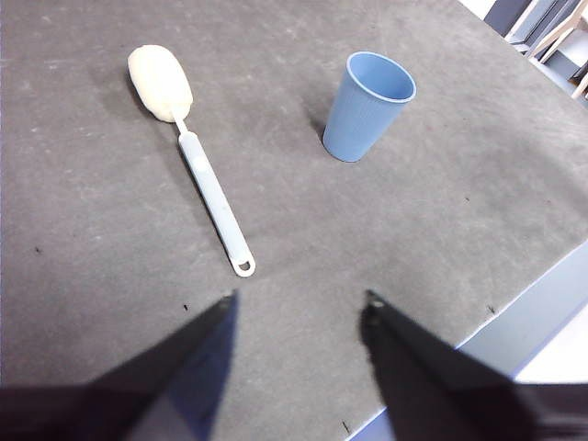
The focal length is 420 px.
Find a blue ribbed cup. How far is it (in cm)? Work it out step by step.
Position in the image: (354, 115)
Endpoints: (353, 161), (387, 58)
Size in pixels = sqrt((387 - 353)**2 + (161 - 58)**2) = 108 px
Actual size ~ 12.3 cm
Distance from the camera = focal length * actual size / size in pixels = 420 * 12.3 / 108 = 47.8 cm
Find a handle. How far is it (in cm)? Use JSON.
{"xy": [227, 227], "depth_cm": 38.2}
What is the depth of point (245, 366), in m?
0.332
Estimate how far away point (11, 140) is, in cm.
38.2
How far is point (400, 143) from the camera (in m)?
0.580
